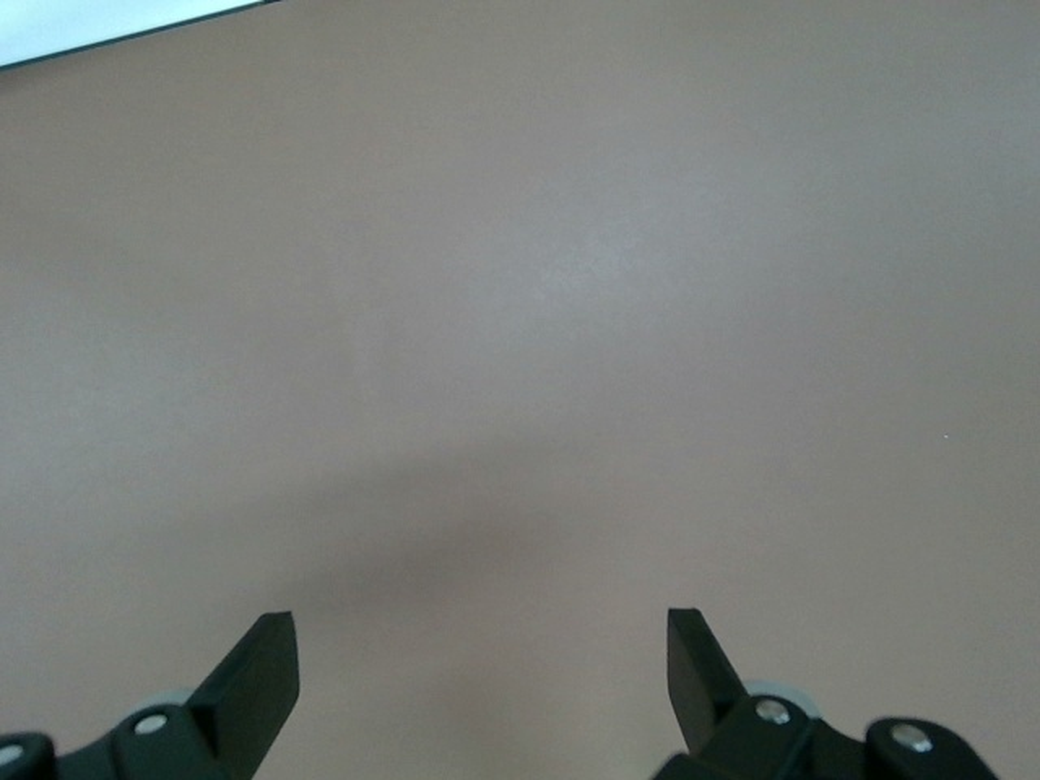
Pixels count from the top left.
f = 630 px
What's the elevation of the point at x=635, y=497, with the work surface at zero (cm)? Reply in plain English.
Measured up from the work surface, the point at x=635, y=497 is at 0.0 centimeters.
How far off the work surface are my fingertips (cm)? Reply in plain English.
To bring its tips level with the work surface, the hand must descend 47.8 centimeters.
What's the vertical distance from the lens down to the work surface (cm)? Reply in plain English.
The camera is 63.8 centimeters above the work surface.
